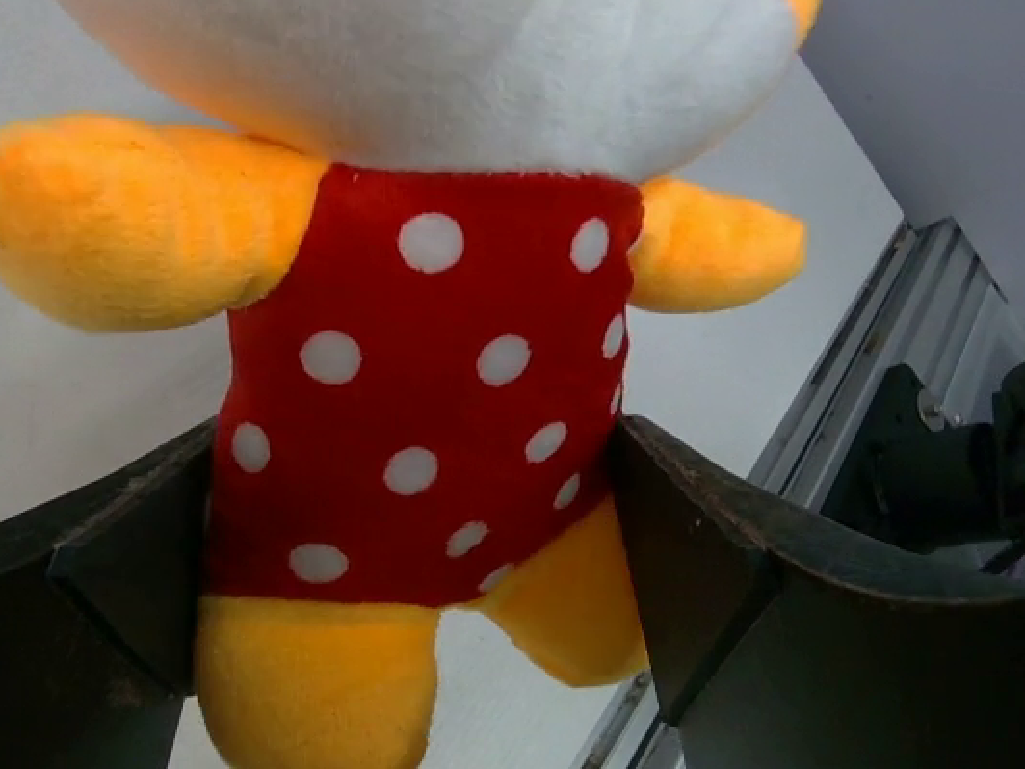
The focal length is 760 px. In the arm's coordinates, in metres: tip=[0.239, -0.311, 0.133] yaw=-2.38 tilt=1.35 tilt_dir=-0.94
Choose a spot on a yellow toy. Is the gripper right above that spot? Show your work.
Yellow toy: pixel (463, 72)
Spot straight below the gripper: (428, 430)
Error right in the picture: about -0.034 m, after correcting for the viewing angle (in raw pixels, the point is right of the landing spot)
Error up in the picture: about 0.018 m
Picture right, in the arm's axes = (cos(yaw), sin(yaw)) = (cos(-2.38), sin(-2.38)) = (-0.724, -0.690)
Picture up, in the arm's axes = (-sin(yaw), cos(yaw)) = (0.690, -0.724)
Move = error right * picture right + error up * picture up = -0.034 * (-0.724, -0.690) + 0.018 * (0.690, -0.724) = (0.037, 0.010) m
Target = tip + move = (0.239, -0.311) + (0.037, 0.010) = (0.276, -0.301) m
Length of the move = sqrt(0.037^2 + 0.010^2) = 0.038 m
Lined up (within 0.02 m)? 0.038 >= 0.02, so no
